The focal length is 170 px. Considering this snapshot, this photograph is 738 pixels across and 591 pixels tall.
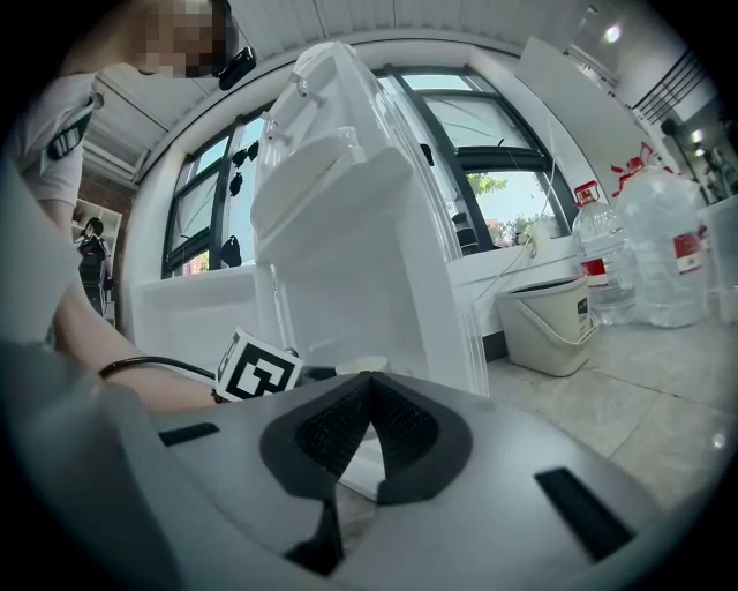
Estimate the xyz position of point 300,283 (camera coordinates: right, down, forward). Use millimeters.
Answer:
(-132, -8, 308)

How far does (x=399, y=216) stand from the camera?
0.531 ft

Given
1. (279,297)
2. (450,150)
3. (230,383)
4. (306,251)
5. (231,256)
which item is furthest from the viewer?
(231,256)

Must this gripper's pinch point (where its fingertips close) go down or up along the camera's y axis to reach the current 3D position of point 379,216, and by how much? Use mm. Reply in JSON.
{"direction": "up", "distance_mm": 131}

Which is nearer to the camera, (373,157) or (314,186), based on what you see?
(373,157)

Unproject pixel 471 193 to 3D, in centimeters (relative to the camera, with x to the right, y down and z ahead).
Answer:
(56.8, -54.3, 85.3)

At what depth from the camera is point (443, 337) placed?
5.78 inches

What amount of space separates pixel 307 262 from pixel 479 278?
0.546 meters

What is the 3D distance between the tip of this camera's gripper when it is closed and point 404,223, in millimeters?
132

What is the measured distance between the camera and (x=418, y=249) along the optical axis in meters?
0.155

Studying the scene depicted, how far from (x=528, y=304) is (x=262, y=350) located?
53.9 cm

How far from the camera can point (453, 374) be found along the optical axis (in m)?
0.143

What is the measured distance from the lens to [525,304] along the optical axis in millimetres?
362

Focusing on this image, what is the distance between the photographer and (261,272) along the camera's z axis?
283 millimetres

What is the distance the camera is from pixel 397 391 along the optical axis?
8.4cm

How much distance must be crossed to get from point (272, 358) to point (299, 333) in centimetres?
15.5

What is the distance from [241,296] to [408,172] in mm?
335

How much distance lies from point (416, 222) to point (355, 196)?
0.223 feet

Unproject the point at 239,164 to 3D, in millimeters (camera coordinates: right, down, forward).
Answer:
(-1186, -1103, 1136)

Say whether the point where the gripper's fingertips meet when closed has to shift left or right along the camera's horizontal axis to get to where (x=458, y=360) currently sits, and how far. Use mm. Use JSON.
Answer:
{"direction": "right", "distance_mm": 84}

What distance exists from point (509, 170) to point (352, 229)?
1464 mm

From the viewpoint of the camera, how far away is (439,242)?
0.145 metres

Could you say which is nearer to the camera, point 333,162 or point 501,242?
point 333,162

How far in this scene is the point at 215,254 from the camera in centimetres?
100.2

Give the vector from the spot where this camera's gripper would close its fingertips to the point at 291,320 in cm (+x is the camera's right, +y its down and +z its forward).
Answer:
(-13.6, 0.4, 18.2)

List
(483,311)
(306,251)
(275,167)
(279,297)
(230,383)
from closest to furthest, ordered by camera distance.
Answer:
(230,383) < (275,167) < (306,251) < (279,297) < (483,311)

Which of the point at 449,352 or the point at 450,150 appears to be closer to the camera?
the point at 449,352
